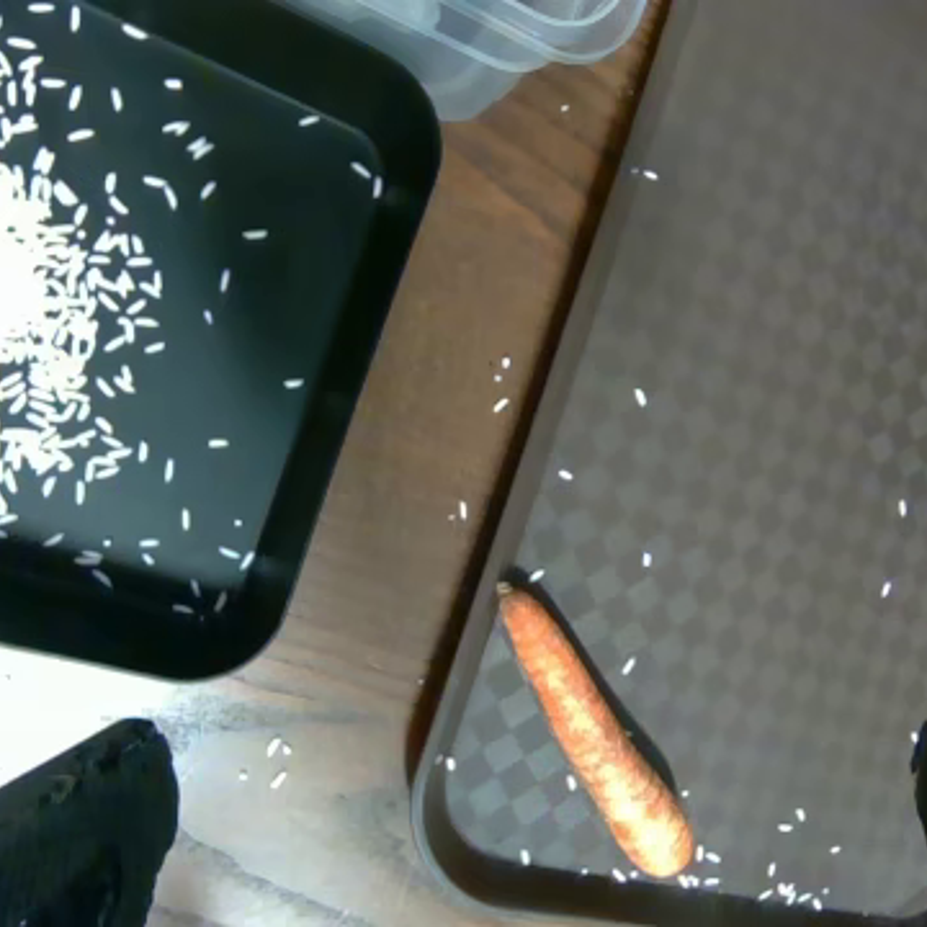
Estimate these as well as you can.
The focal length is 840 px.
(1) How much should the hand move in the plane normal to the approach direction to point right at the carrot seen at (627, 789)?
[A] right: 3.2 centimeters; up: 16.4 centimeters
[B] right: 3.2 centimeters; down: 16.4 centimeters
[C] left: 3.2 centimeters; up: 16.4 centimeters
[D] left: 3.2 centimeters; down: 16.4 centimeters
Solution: [B] right: 3.2 centimeters; down: 16.4 centimeters
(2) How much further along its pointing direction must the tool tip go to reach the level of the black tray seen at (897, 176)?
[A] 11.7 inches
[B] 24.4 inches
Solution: [A] 11.7 inches
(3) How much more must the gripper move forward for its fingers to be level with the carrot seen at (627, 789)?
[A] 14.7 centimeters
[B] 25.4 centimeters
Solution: [A] 14.7 centimeters
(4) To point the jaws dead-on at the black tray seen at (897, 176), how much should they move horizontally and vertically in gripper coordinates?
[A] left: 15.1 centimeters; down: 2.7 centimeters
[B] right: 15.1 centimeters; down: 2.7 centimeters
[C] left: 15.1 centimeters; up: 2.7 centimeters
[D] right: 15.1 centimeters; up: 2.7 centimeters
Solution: [D] right: 15.1 centimeters; up: 2.7 centimeters
